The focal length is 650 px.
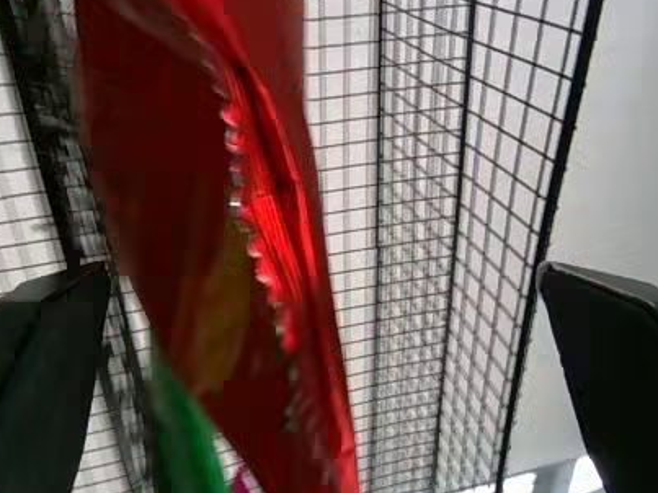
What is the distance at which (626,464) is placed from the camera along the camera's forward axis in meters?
0.09

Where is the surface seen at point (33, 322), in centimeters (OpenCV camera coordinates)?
(-3.5, 0.9, 7.4)

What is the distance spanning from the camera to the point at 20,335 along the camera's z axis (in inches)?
2.84

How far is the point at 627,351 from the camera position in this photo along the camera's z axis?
87 mm

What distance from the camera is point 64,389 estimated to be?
3.22 inches

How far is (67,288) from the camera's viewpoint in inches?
3.42

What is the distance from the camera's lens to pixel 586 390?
0.322 feet

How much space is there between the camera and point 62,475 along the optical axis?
8.0cm

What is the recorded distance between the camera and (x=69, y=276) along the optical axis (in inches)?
3.67

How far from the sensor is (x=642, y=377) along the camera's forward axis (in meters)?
0.08

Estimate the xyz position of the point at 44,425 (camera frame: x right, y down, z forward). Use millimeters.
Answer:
(-34, 22, 75)

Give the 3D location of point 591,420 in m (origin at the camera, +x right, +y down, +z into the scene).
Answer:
(0.038, 0.025, 0.096)
